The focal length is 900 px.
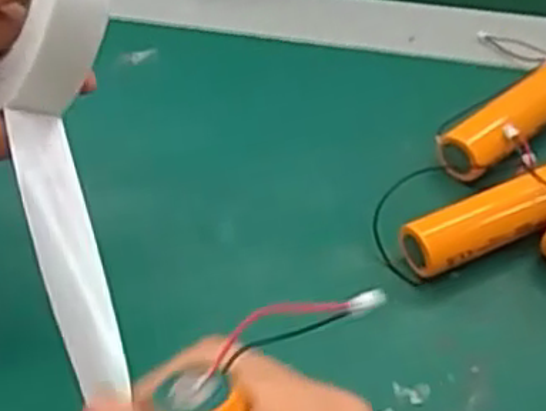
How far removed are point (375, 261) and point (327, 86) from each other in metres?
0.105

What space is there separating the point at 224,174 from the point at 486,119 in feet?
0.375

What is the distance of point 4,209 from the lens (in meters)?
0.354

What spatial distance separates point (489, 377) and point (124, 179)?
0.582 feet

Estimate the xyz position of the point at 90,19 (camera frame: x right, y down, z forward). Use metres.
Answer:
(-0.057, -0.058, 0.277)

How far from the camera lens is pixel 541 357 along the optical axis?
338mm

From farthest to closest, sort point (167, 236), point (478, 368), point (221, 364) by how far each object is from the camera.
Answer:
point (167, 236), point (478, 368), point (221, 364)

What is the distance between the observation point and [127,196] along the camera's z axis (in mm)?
401

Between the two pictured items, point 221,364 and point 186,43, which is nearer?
point 221,364

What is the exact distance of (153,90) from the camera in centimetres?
43.5

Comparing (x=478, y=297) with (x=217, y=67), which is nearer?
(x=478, y=297)

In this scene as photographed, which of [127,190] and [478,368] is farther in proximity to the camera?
[127,190]

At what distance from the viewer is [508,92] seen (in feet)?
1.308

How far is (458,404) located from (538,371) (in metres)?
0.033

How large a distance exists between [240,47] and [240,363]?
254 mm

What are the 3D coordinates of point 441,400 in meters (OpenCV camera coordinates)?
(0.058, 0.068, 0.326)

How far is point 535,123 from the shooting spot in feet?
1.295

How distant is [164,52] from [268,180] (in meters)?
0.094

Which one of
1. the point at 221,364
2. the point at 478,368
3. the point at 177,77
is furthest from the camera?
the point at 177,77

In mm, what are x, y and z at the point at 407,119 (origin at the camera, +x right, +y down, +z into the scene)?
(60, -39, 416)

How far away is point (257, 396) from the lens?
21.9 cm

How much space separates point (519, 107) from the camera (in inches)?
15.45

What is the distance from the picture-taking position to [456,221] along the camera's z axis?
35.3 cm
